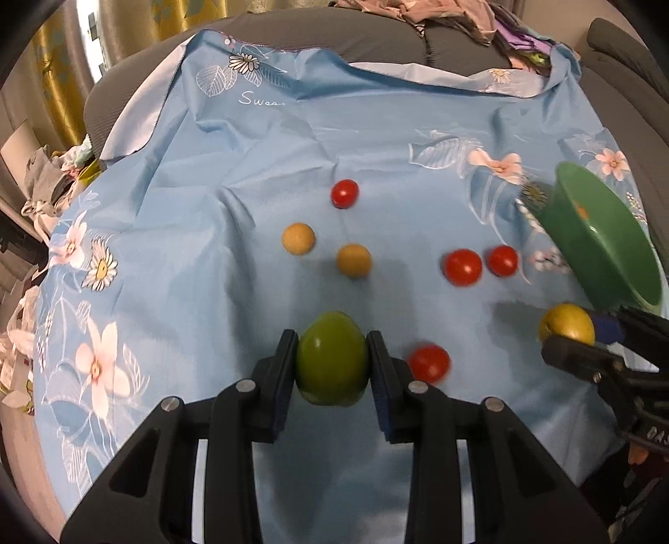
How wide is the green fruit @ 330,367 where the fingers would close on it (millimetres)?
About 29 millimetres across.

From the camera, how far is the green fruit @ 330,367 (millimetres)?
It's 93 millimetres away.

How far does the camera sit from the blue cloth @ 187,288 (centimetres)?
Close to 18.0 centimetres.

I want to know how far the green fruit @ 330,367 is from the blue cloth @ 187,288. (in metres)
Just about 0.147 metres.

